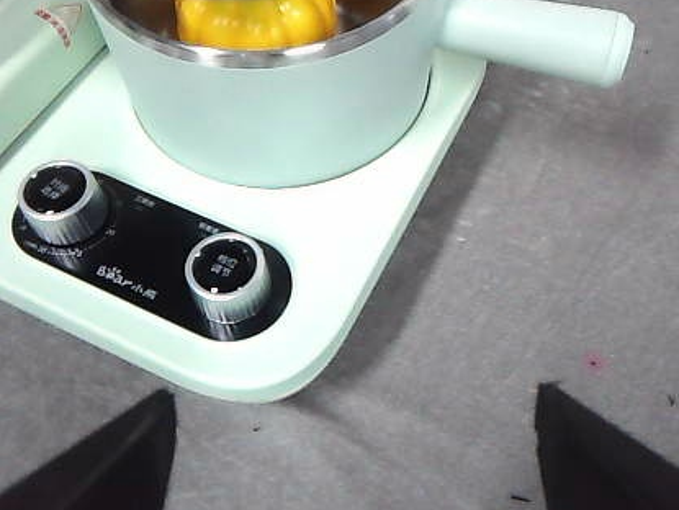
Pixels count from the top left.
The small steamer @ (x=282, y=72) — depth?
11.1 inches
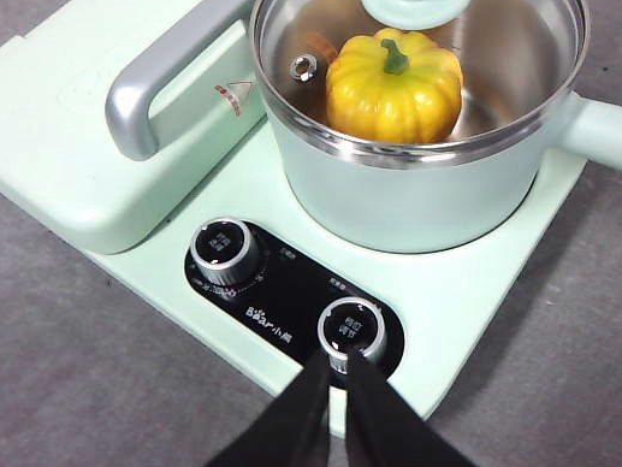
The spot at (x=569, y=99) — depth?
9.6 inches
